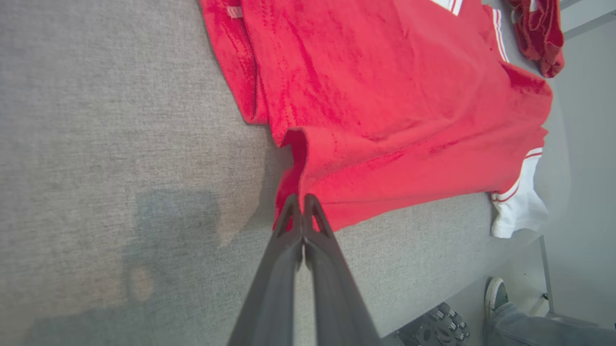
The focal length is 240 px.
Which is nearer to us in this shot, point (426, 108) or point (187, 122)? Point (187, 122)
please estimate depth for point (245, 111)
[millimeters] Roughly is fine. About 141 mm
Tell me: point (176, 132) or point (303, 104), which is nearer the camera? Point (176, 132)
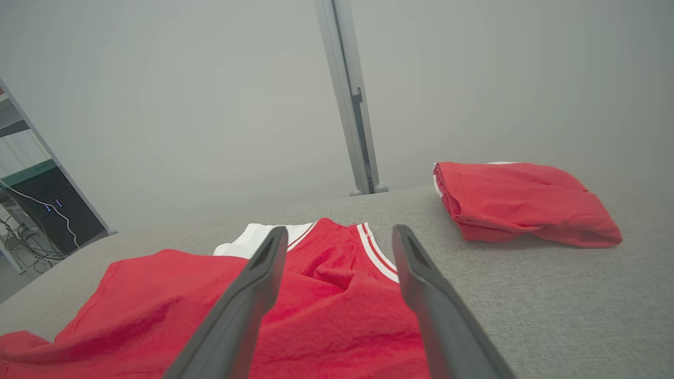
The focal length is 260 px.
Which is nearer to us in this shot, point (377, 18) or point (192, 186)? Point (377, 18)
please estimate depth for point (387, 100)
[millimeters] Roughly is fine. About 649 mm
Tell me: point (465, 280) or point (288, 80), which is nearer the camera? Point (465, 280)
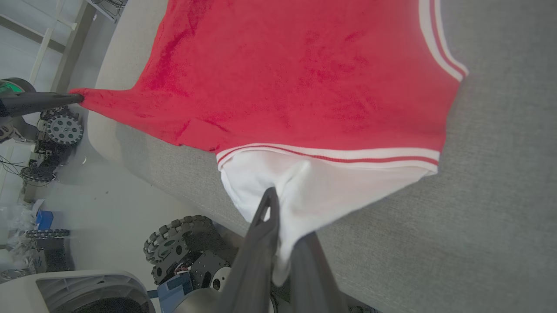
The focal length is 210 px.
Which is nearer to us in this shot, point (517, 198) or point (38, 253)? Point (517, 198)
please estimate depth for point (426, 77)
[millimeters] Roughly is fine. About 151 mm
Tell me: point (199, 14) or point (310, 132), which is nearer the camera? Point (310, 132)
